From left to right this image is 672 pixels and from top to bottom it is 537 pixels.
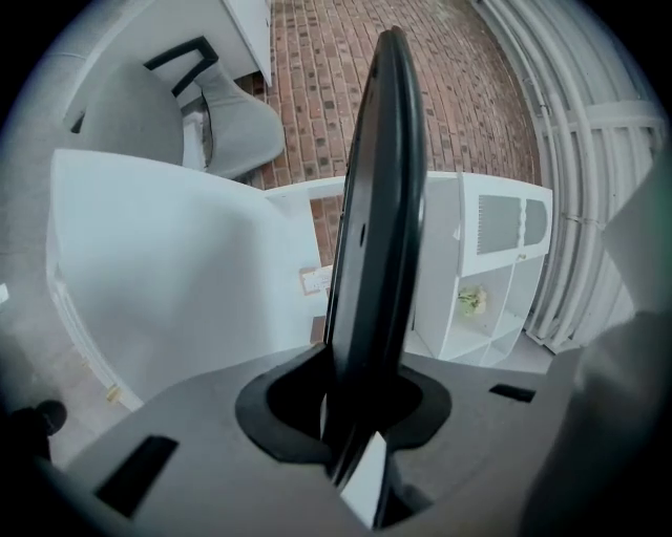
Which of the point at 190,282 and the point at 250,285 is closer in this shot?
the point at 190,282

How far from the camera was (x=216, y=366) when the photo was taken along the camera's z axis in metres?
0.14

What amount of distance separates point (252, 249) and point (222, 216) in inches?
3.59

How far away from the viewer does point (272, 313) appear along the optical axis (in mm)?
322

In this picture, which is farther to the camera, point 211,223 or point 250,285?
point 250,285

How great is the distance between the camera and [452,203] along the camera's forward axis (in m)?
0.39

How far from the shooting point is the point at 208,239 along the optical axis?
16.5cm

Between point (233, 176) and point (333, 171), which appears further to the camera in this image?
point (333, 171)

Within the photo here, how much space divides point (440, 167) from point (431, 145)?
0.11 meters

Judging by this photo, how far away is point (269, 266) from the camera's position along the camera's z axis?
34.1 cm

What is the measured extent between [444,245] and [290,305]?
0.53 metres

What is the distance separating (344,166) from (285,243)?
0.42 meters

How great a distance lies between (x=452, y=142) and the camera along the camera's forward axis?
553 millimetres

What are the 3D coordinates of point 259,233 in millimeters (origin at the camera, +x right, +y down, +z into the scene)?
(-164, -72, 314)

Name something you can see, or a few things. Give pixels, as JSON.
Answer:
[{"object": "keyboard", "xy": [377, 210]}]

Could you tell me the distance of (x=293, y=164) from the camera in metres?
0.58

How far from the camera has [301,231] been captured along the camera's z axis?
0.58m

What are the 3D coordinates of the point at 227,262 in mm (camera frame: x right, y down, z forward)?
(-156, -6, 200)
